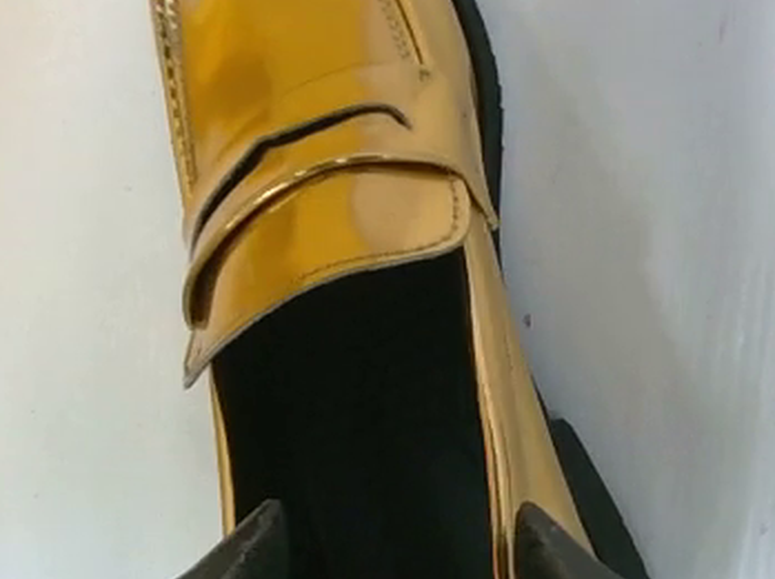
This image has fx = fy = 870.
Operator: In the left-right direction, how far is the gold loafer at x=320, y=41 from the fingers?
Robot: 0.6 inches left
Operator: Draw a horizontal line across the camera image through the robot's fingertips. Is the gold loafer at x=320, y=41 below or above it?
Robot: above
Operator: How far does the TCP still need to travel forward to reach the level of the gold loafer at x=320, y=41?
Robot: 3.8 inches
